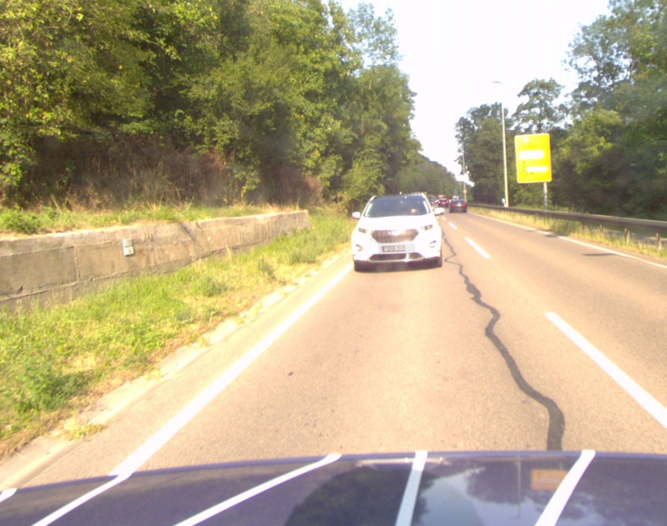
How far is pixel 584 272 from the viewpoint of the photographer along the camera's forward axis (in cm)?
947

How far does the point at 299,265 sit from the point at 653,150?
1580 cm

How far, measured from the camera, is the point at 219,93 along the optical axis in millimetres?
15087

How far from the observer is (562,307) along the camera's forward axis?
6.79 metres

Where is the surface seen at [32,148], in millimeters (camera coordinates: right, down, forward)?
(-5547, -2241, 10383)

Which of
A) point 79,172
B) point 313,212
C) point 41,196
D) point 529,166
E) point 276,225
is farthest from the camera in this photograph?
point 529,166

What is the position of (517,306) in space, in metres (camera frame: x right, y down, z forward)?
(2.77, 0.65, 7.06)

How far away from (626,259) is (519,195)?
41.5m

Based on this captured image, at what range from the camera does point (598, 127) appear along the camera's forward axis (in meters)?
23.7

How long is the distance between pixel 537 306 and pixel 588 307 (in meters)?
0.71

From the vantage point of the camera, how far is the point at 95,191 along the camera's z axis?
12074mm

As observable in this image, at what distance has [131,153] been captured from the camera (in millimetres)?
13094

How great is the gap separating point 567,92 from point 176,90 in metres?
41.3

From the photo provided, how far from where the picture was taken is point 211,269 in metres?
11.1

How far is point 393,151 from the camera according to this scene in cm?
4055

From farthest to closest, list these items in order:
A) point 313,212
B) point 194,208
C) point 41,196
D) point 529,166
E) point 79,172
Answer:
point 529,166, point 313,212, point 194,208, point 79,172, point 41,196

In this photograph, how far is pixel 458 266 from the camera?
448 inches

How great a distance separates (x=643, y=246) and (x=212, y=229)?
472 inches

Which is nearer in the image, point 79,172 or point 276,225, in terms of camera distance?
point 79,172

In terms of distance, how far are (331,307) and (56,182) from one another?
619 cm

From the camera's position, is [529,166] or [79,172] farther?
[529,166]

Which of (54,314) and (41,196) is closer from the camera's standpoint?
(54,314)

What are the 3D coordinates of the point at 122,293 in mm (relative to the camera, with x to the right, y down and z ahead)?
(-3105, 415, 8430)
